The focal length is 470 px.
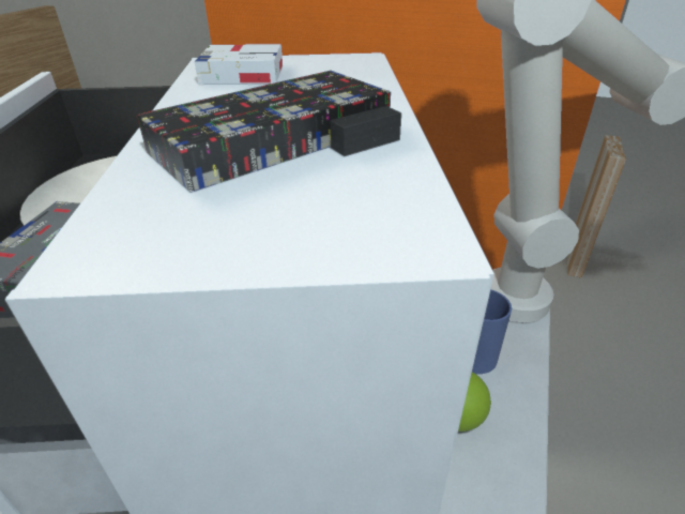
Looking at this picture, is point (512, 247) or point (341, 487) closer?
point (341, 487)

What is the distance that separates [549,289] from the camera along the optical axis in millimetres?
818

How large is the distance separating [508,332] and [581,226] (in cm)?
166.2

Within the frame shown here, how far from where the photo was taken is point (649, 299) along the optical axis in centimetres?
215.4

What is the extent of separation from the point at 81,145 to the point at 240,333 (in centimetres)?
57.8

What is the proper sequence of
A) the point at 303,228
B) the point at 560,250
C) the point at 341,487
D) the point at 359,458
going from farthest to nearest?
the point at 560,250 > the point at 341,487 > the point at 359,458 > the point at 303,228

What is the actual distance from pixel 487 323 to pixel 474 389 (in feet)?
0.315

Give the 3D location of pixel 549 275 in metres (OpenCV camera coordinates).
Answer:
(1.007, 0.091, 2.298)

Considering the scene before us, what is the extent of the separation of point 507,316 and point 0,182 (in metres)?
0.648

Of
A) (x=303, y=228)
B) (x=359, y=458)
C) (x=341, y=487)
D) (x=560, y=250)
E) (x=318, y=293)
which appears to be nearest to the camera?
(x=318, y=293)

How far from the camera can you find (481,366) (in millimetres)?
706

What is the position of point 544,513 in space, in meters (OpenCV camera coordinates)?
(0.236, 0.299, 0.552)

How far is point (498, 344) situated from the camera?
68.5cm

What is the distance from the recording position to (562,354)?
189.4 centimetres

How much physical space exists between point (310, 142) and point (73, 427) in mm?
382

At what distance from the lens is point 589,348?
75.59 inches

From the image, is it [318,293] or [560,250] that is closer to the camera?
[318,293]

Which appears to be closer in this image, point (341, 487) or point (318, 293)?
point (318, 293)

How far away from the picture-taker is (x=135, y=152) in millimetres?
408

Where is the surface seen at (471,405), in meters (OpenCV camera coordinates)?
(0.163, 0.187, 0.596)

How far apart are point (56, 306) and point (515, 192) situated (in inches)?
24.04

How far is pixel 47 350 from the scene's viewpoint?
0.919ft

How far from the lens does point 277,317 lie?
0.274 metres
